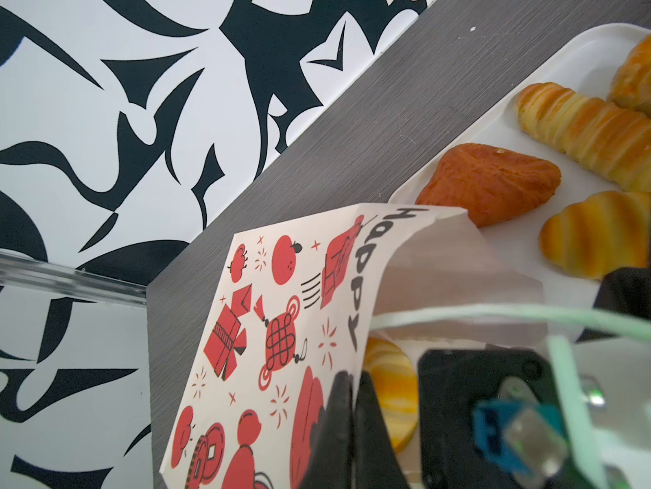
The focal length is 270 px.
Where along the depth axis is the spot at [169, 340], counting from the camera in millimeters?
492 mm
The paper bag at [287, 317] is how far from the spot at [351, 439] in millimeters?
101 mm
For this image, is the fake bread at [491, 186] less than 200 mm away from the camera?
no
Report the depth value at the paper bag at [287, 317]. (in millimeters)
168 mm
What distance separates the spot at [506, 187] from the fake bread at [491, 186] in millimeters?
12 mm
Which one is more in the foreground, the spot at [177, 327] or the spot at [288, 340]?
the spot at [288, 340]
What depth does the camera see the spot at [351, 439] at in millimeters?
71 mm
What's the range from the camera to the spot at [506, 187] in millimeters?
231 mm
